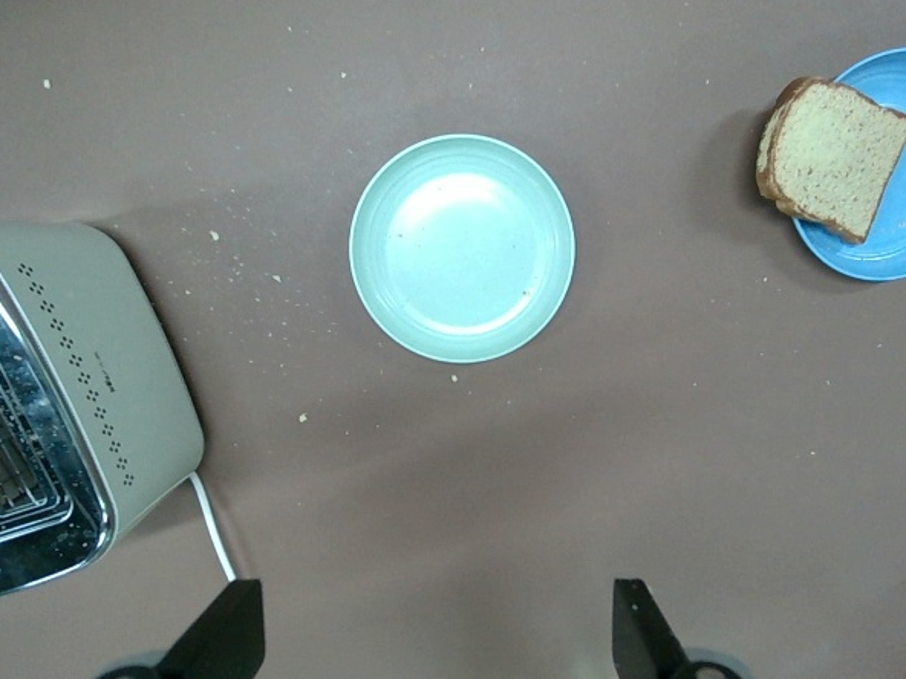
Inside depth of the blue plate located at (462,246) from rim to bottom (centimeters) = 1.7 cm
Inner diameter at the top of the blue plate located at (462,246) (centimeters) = 18.6 cm
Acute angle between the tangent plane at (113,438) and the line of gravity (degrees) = 3°
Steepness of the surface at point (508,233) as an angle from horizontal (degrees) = 4°
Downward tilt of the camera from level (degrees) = 80°
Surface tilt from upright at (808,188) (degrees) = 74°
